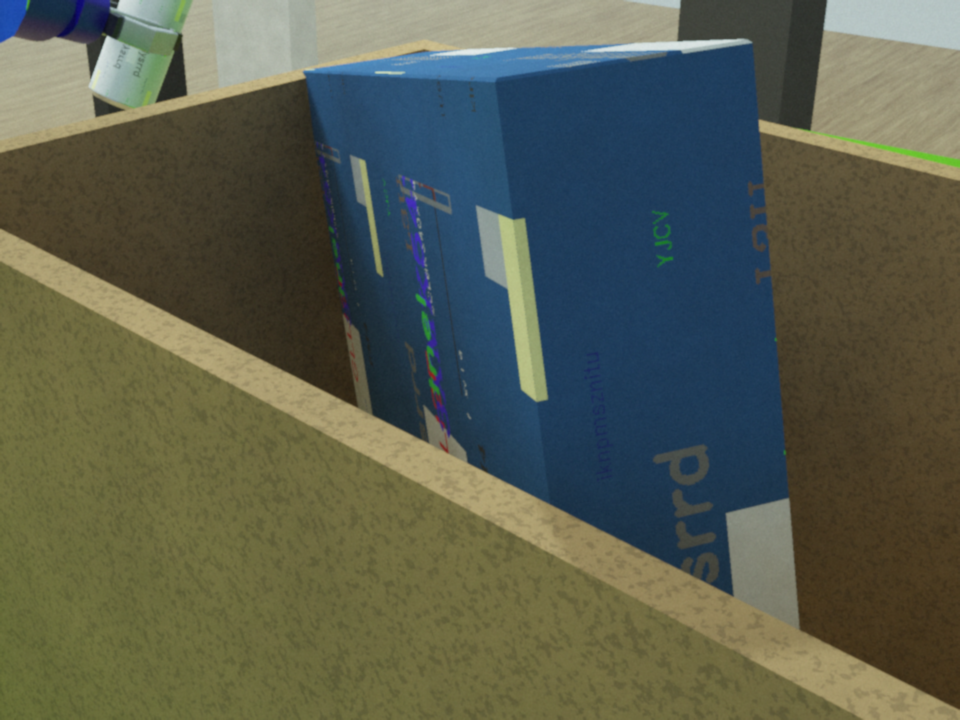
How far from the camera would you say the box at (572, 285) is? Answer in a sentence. The box at (572, 285) sits about 27.3 centimeters away.
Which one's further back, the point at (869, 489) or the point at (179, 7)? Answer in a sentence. The point at (179, 7) is the farther one.
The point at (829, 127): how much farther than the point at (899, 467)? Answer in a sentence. The point at (829, 127) sits 346.1 centimeters further back.
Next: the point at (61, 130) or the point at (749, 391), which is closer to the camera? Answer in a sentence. Pretty sure it's the point at (749, 391).
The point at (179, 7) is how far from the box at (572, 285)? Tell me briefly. Approximately 86.8 centimeters.
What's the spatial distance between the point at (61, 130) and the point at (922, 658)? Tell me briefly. Best guess: 37.1 centimeters.
